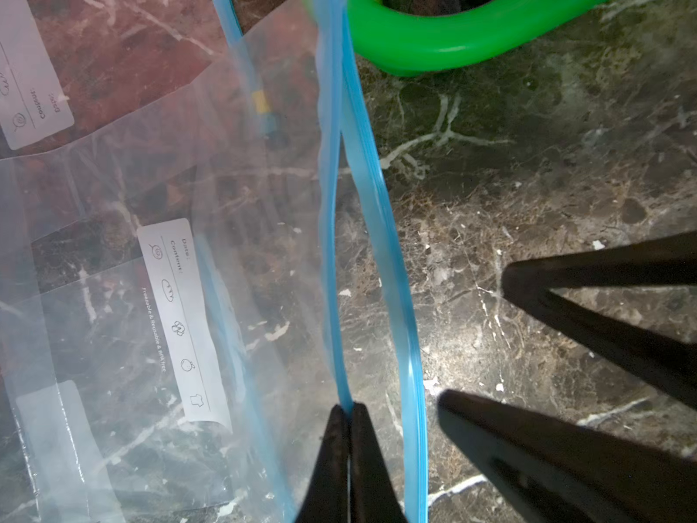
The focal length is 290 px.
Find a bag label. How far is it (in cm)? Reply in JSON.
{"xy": [167, 244], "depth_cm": 21.6}
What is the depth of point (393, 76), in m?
0.200
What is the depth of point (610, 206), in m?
0.199
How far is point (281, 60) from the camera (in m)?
0.202
